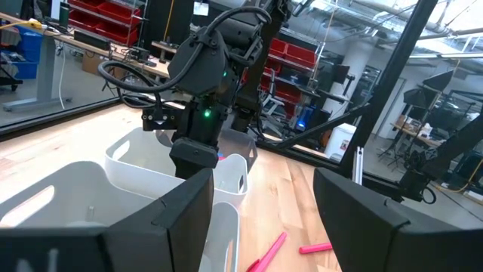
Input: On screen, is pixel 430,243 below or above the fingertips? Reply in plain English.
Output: In the frame, pixel 430,243 is below the fingertips.
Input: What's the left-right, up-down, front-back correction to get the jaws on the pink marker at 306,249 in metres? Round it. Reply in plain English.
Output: Looks like 0.09 metres right, 0.24 metres down and 0.20 metres forward.
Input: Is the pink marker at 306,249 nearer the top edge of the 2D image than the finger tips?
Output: No.
